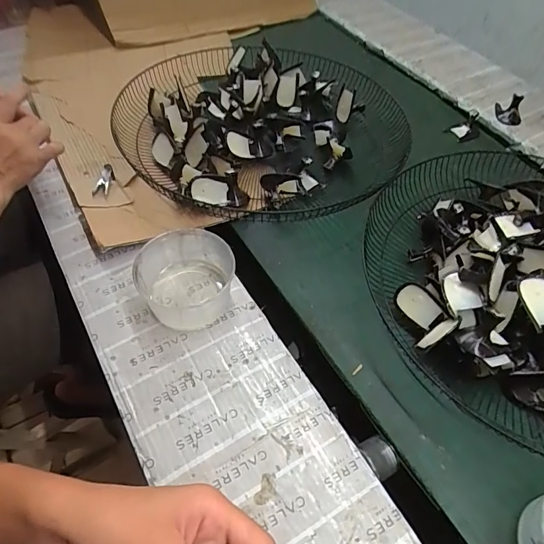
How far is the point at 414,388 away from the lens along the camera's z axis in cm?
50.1

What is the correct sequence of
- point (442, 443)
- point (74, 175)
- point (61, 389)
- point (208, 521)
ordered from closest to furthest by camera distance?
point (208, 521) → point (442, 443) → point (74, 175) → point (61, 389)

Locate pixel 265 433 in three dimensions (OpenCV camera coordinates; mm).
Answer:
(-7, 172, 450)

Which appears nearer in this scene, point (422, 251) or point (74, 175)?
point (422, 251)

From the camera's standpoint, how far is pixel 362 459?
44.0cm

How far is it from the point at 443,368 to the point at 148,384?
345mm

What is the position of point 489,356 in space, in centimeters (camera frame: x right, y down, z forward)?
(23.7, 9.2, 46.1)

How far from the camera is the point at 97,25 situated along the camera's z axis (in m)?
1.040

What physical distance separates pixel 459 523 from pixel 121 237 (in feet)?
1.832

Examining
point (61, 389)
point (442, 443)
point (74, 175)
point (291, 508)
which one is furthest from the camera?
point (61, 389)

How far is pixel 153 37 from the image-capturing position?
1.032m

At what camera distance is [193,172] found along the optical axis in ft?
2.032

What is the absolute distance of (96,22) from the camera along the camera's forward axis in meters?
1.033

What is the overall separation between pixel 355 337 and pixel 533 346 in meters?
0.199

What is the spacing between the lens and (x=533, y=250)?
52.9cm

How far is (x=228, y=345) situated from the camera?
0.510 meters

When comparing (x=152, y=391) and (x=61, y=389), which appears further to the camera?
(x=61, y=389)

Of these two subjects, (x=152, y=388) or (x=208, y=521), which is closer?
(x=208, y=521)

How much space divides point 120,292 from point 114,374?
112 mm

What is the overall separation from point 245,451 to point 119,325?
218mm

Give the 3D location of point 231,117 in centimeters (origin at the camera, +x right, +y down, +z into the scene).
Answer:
(-7.5, -28.6, 78.4)

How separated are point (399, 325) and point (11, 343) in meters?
0.537

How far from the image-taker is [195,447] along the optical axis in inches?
17.28
